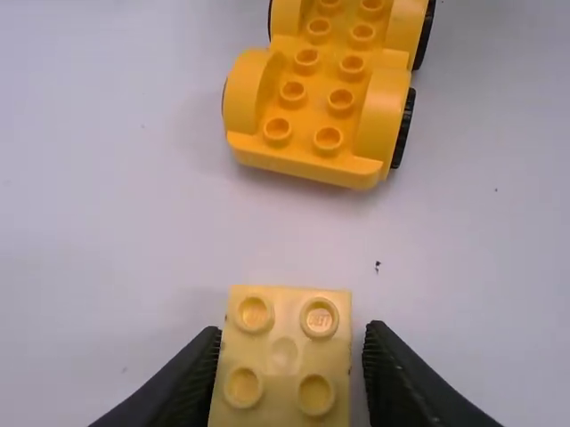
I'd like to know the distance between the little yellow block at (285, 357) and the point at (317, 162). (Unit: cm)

Around 6 centimetres, point to point.

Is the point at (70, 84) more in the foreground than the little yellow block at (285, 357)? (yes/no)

no

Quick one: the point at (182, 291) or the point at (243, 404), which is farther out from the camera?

The point at (182, 291) is further.

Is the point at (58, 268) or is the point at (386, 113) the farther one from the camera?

The farther one is the point at (58, 268).

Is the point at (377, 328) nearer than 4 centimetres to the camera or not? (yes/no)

no

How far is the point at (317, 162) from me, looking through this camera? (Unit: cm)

The point at (317, 162) sits about 11 centimetres away.

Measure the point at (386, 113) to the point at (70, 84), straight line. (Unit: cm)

I get 14 centimetres.

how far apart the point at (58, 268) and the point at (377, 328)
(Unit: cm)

11 centimetres or so.

